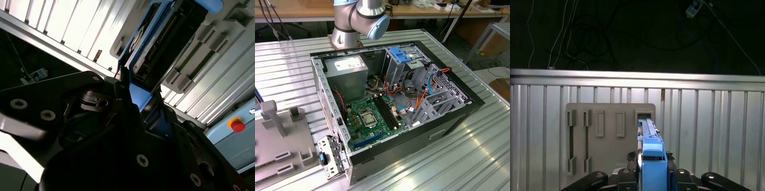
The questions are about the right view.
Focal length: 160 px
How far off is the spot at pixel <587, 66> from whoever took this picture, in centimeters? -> 119.8 cm
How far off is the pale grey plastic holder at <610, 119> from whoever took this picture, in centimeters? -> 36.1 cm
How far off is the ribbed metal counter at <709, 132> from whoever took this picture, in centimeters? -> 37.3 cm
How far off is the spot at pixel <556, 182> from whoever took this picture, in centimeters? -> 37.5 cm
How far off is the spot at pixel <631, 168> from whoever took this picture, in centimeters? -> 11.5 cm
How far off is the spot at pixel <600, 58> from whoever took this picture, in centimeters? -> 119.1 cm
